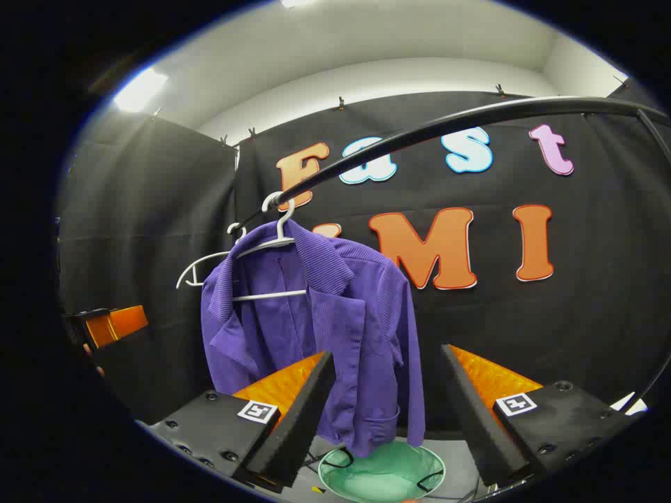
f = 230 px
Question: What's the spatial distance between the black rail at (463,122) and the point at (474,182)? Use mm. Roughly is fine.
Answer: 649 mm

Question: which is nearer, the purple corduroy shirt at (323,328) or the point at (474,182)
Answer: The purple corduroy shirt at (323,328)

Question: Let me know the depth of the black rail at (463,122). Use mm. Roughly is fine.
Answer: 134 mm

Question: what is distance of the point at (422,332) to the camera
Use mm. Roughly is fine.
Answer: 680 mm

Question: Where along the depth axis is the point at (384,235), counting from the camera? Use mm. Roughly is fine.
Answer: 731 mm

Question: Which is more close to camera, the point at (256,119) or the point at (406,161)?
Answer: The point at (406,161)

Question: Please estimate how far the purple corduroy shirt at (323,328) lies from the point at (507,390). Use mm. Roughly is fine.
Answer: 294 mm

